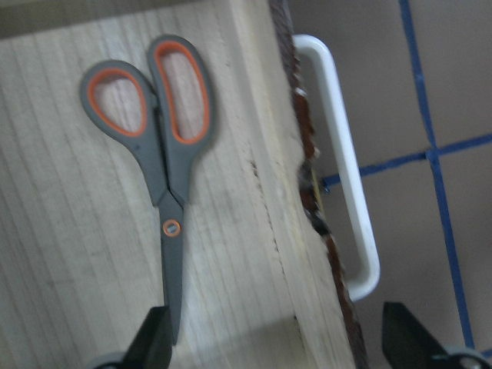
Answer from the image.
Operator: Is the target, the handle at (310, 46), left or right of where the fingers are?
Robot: Right
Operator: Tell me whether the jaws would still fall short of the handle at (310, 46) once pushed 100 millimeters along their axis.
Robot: No
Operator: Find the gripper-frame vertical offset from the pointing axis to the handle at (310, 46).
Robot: 133 millimeters up
